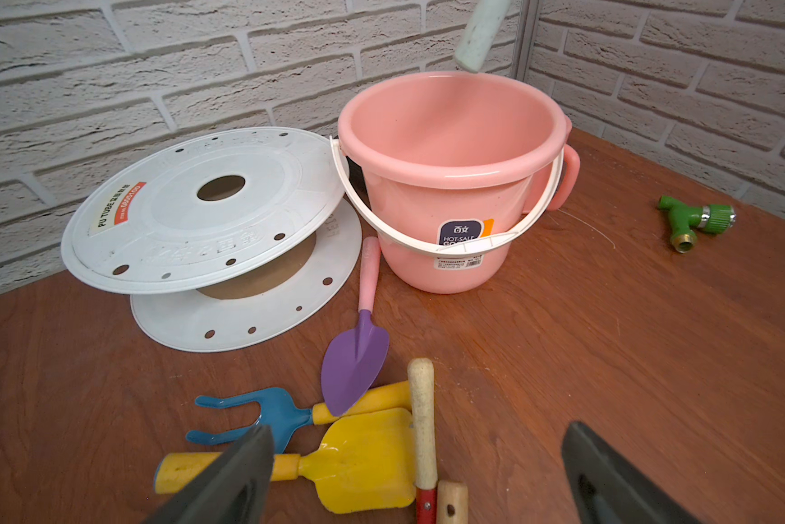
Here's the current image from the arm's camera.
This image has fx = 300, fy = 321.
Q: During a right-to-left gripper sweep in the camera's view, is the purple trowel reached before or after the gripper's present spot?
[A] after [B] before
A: [A] after
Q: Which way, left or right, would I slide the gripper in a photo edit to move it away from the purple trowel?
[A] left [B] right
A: [B] right
